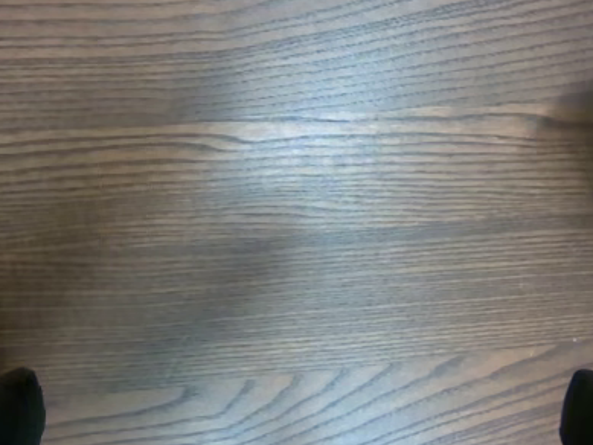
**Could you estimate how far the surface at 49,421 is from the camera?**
I'd say 30.0 cm.

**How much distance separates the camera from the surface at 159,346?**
That's 30.3 cm.

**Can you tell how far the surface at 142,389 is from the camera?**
The camera is 30.5 cm from the surface at 142,389.

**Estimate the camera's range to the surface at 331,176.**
Its depth is about 30.3 cm.

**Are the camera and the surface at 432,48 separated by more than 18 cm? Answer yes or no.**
Yes

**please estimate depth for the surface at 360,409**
32.6 cm.

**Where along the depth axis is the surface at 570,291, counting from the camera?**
Roughly 33.5 cm from the viewpoint.

